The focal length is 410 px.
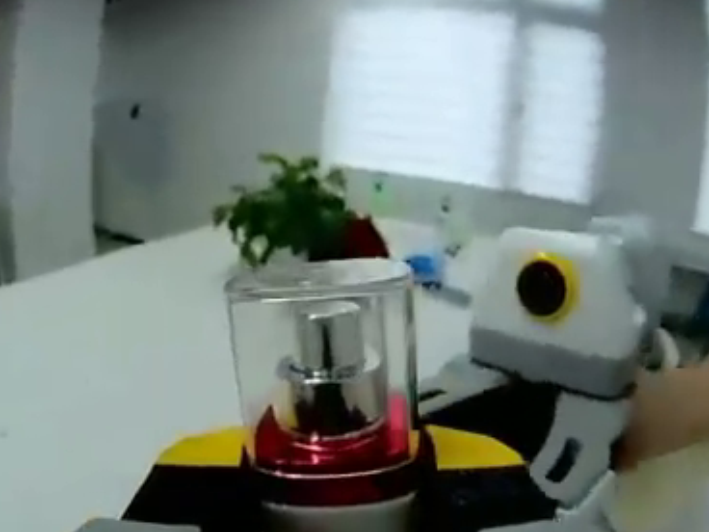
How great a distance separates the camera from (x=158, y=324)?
826mm

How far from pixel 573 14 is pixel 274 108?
2072 mm

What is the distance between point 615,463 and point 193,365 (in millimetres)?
702

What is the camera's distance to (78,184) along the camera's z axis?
8.214 ft

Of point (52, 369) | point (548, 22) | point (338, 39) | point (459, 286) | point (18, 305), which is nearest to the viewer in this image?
point (52, 369)

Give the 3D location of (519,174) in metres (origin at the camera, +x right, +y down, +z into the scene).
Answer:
(0.978, -0.529, 2.245)

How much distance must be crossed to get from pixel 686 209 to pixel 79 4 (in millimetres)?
4280

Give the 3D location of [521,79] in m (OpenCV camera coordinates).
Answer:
(0.990, -1.071, 2.085)

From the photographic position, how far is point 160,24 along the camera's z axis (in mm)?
2764

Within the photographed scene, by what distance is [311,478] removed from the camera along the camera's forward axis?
77 millimetres

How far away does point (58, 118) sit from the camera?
7.163 ft

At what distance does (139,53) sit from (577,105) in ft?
11.328

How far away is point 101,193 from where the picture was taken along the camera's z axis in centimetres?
343.1

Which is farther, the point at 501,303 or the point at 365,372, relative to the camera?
the point at 501,303

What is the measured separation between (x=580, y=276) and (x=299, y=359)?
116 mm

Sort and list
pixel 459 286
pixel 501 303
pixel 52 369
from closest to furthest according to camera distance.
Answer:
pixel 501 303 → pixel 52 369 → pixel 459 286

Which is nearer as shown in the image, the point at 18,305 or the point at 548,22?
the point at 18,305

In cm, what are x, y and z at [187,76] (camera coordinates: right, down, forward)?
(-131.0, -148.7, 279.4)

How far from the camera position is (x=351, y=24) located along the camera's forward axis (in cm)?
231.9

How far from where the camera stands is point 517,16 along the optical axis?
197.2 cm

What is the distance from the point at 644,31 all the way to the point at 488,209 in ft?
5.107

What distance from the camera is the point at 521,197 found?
227.7cm

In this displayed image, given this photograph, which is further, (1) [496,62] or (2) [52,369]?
(1) [496,62]
